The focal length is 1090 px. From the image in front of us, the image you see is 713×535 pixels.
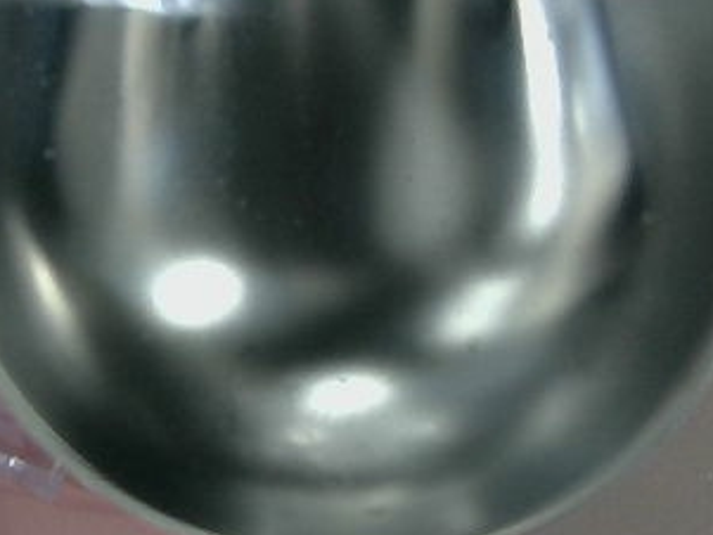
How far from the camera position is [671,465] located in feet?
1.026

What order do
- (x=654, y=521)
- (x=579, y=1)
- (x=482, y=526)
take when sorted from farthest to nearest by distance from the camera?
(x=654, y=521) > (x=579, y=1) > (x=482, y=526)

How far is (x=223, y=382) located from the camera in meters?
0.120

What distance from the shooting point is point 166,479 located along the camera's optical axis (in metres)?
0.114

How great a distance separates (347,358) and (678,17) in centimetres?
7.1

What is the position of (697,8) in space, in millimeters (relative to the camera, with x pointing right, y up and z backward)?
(52, 40, -174)

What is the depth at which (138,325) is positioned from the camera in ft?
0.396

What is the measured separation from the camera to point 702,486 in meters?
0.313

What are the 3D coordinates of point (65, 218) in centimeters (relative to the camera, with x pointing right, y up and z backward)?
(-3.3, 0.5, -12.2)

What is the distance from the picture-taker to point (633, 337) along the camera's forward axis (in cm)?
13.4

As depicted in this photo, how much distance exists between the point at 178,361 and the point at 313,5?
0.046 metres

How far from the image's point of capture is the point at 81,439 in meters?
0.115

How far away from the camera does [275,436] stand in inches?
4.61

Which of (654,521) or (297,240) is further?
(654,521)

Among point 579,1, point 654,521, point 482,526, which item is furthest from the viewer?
point 654,521

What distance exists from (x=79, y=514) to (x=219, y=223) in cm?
12.0

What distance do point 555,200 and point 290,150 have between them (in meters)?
0.032

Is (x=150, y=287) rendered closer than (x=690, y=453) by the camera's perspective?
Yes

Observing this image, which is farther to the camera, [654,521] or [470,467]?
[654,521]

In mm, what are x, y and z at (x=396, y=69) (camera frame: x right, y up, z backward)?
(5, 24, -133)

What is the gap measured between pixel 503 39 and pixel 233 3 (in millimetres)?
33

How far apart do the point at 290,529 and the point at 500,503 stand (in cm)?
2.4

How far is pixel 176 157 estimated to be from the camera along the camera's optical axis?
12.6 centimetres
